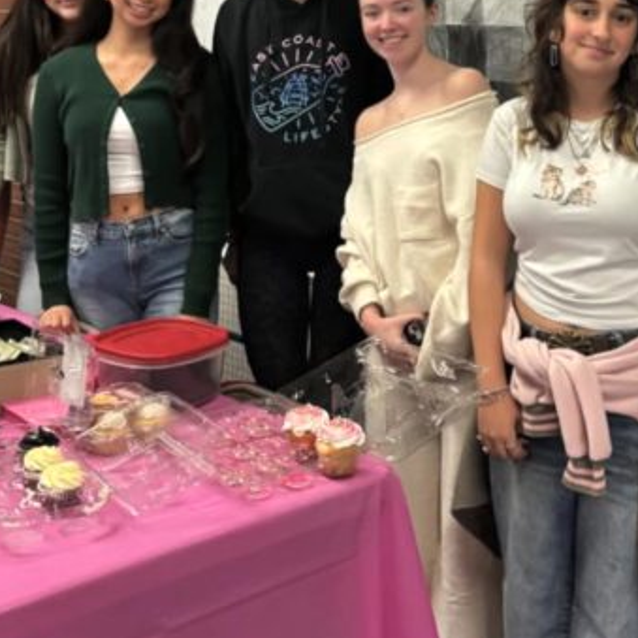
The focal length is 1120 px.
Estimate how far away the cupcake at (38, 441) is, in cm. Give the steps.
Opposite edges: (18, 449), (58, 437)
Real span ≈ 5.8 cm
Span in the image = √((58 - 18)² + (449 - 437)²) = 42 px
Depth = focal length × real span / span in the image = 1120 × 5.8 / 42 = 154.7 cm
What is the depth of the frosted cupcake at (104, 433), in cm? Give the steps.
Opposite edges: (77, 438), (132, 438)
Real span ≈ 7.6 cm
Span in the image = 132 - 77 = 55 px
Depth = focal length × real span / span in the image = 1120 × 7.6 / 55 = 154.8 cm
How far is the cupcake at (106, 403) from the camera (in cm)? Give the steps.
Opposite edges: (88, 408), (121, 398)
Real span ≈ 5.0 cm
Span in the image = √((121 - 88)² + (408 - 398)²) = 34 px
Depth = focal length × real span / span in the image = 1120 × 5.0 / 34 = 164.7 cm
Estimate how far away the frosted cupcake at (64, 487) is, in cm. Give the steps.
Opposite edges: (61, 459), (61, 510)
Real span ≈ 6.2 cm
Span in the image = 510 - 459 = 51 px
Depth = focal length × real span / span in the image = 1120 × 6.2 / 51 = 136.2 cm
